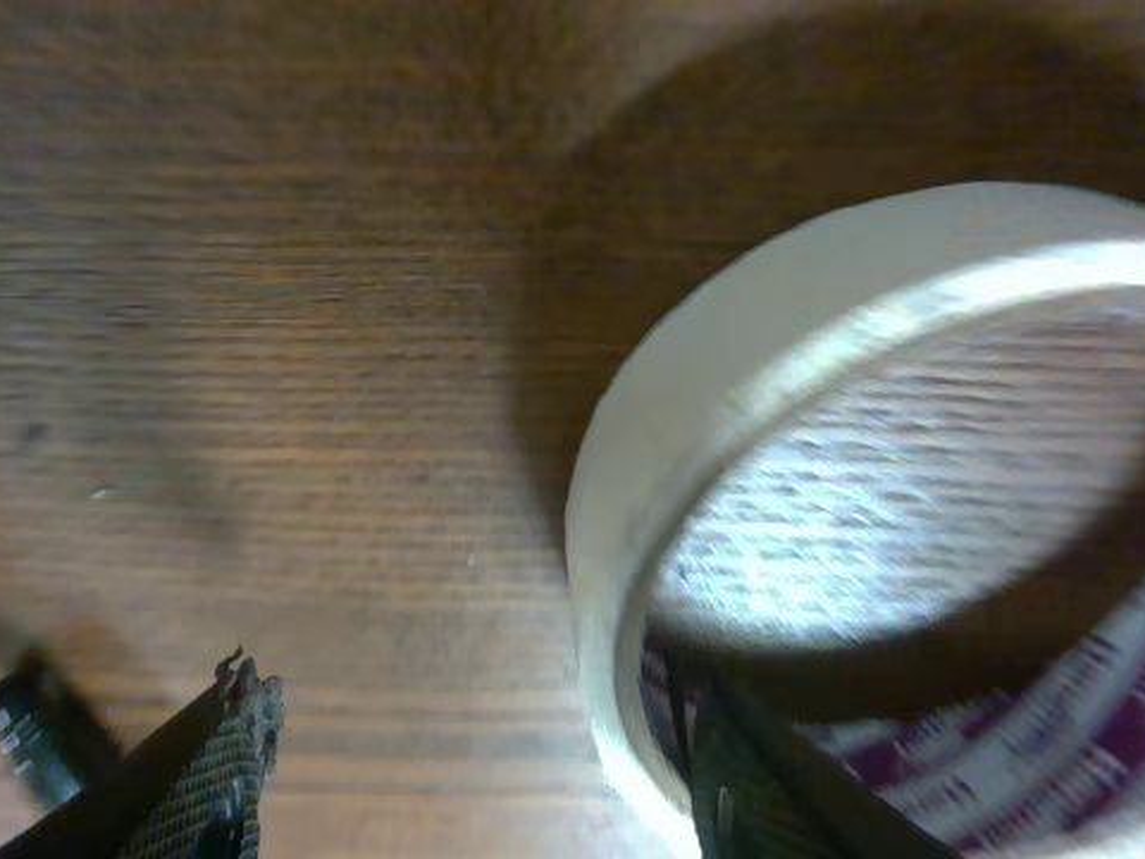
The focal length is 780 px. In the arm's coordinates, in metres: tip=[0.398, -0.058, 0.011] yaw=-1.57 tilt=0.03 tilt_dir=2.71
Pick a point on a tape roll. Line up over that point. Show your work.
Tape roll: at (924, 263)
Going straight down, the gripper lands at: (481, 604)
Error right in the image: about 0.040 m
Error up in the image: about 0.056 m
Image right, in the arm's axes = (cos(yaw), sin(yaw)) = (cos(-1.57), sin(-1.57)) = (0.001, -1.000)
Image up, in the arm's axes = (-sin(yaw), cos(yaw)) = (1.000, 0.001)
Move = error right * image right + error up * image up = 0.040 * (0.001, -1.000) + 0.056 * (1.000, 0.001) = (0.056, -0.040) m
Goal = tip + move = (0.398, -0.058) + (0.056, -0.040) = (0.454, -0.098) m
Distance to move = sqrt(0.056^2 + (-0.040)^2) = 0.069 m
Lined up already (within 0.02 m)? 0.069 >= 0.02, so no
